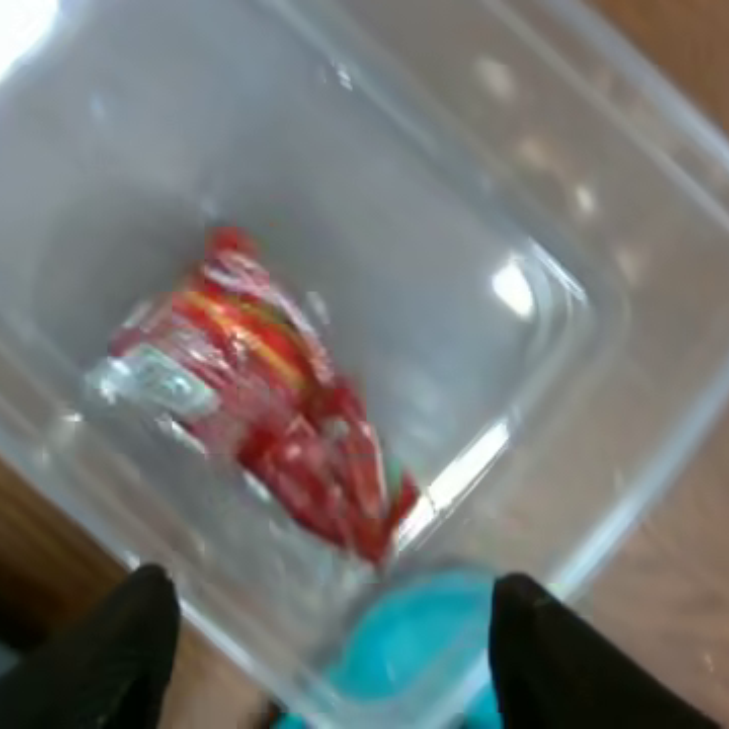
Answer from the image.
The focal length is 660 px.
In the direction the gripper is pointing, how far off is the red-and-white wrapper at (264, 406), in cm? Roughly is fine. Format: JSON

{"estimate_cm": 12}

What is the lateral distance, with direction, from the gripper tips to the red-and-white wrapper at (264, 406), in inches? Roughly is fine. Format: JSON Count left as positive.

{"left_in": 1}

